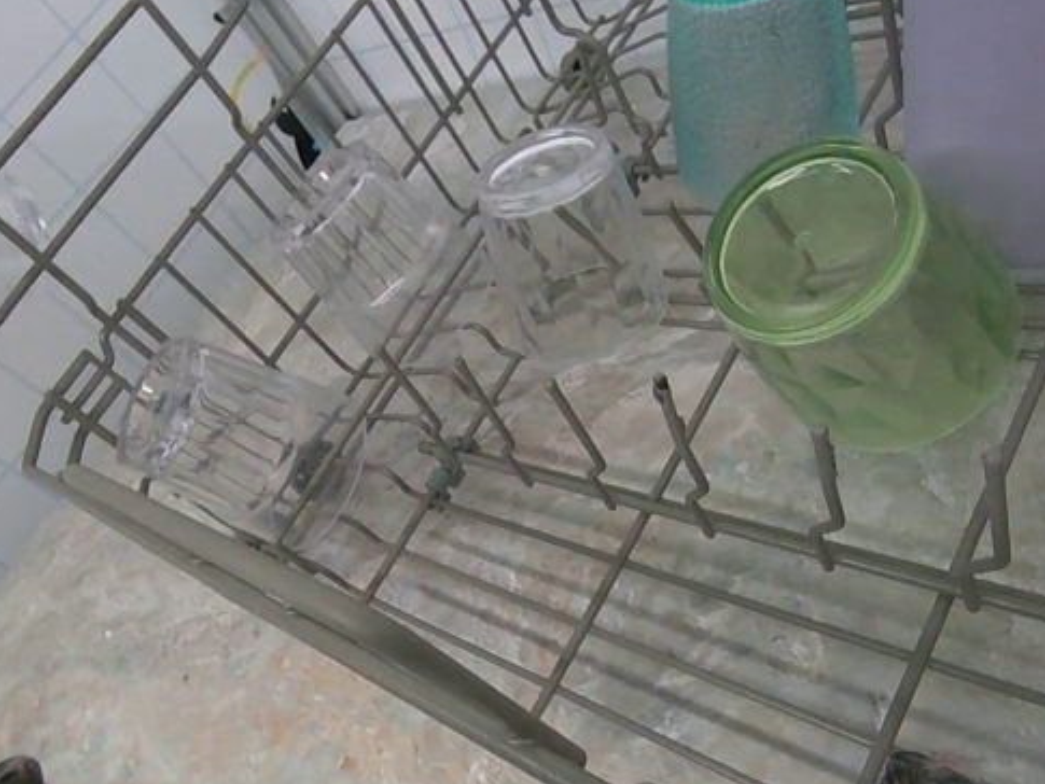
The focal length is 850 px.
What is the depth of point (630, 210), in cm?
34.8
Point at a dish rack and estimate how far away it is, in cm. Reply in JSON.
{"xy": [615, 558], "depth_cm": 36.3}
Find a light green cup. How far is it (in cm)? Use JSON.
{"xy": [869, 304], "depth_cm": 23.0}
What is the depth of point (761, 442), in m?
0.358
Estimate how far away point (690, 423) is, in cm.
38.2
